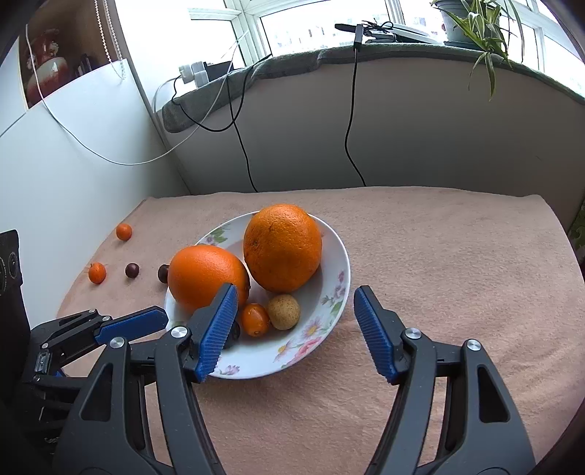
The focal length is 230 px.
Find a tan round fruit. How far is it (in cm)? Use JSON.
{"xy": [283, 309], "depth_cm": 16.3}
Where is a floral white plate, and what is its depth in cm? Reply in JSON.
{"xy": [321, 299], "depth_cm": 16.9}
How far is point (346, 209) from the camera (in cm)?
26.6
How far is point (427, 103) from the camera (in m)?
0.278
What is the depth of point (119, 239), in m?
0.386
